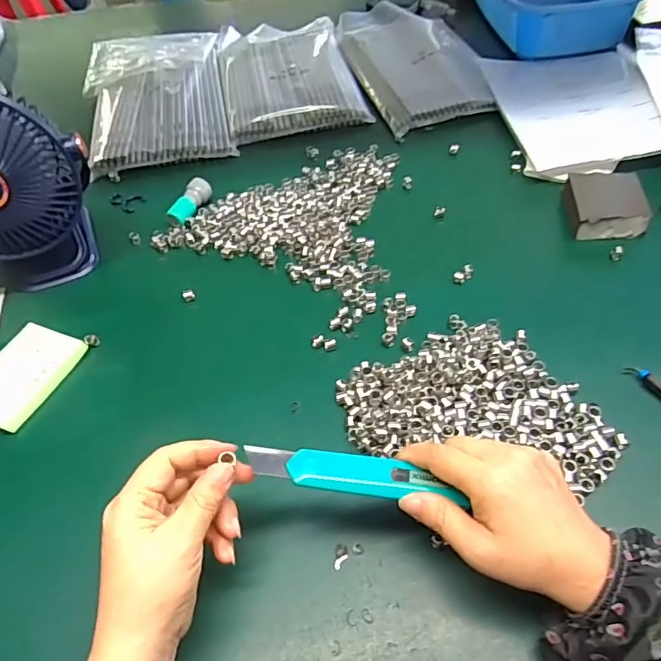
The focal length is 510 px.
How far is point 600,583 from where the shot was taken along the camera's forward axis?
0.785 ft

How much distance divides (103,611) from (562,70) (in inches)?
33.86

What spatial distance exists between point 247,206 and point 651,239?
16.91 inches

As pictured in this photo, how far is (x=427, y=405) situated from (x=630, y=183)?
354 millimetres

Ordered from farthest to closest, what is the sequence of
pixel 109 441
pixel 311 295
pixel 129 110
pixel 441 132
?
1. pixel 129 110
2. pixel 441 132
3. pixel 311 295
4. pixel 109 441

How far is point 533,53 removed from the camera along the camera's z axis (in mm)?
787

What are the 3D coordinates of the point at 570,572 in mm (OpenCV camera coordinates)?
(124, 125, 243)

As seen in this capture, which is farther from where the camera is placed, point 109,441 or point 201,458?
point 109,441

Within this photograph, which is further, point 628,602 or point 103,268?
point 103,268

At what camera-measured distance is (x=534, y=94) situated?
2.347 ft

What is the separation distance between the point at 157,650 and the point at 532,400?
301 mm

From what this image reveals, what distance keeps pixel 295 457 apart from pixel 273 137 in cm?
50.9

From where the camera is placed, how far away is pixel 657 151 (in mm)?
572

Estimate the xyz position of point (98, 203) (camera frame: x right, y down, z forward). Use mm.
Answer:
(-272, -145, 641)

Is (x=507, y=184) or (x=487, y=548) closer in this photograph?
(x=487, y=548)

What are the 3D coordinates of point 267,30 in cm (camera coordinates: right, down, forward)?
(-9.9, -48.4, 89.6)

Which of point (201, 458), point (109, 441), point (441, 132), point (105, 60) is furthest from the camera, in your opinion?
point (105, 60)

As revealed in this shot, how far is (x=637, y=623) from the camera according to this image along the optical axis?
0.737 ft

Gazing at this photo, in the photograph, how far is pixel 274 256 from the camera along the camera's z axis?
540 mm

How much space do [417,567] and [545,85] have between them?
69.6 centimetres

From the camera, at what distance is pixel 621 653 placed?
8.89 inches

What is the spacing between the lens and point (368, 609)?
307mm

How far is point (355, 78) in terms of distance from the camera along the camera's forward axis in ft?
2.48
